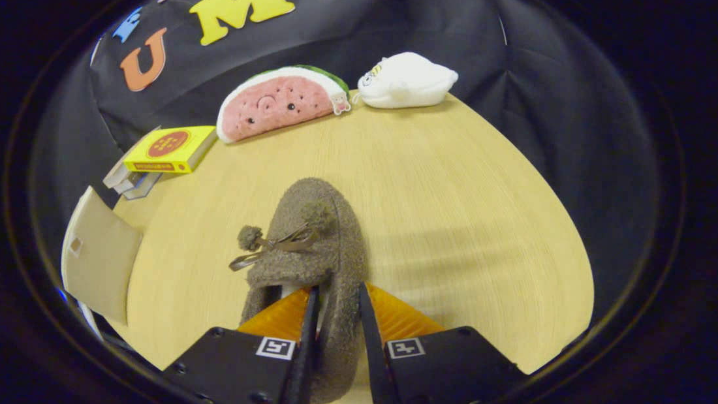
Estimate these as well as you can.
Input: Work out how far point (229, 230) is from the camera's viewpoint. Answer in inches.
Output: ~9.5 in
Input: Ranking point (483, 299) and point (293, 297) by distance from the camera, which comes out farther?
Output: Point (483, 299)
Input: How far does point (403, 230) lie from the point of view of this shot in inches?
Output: ~8.1 in
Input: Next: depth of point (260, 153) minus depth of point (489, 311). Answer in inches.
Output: ~8.6 in
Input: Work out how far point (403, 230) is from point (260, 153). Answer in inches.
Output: ~11.8 in
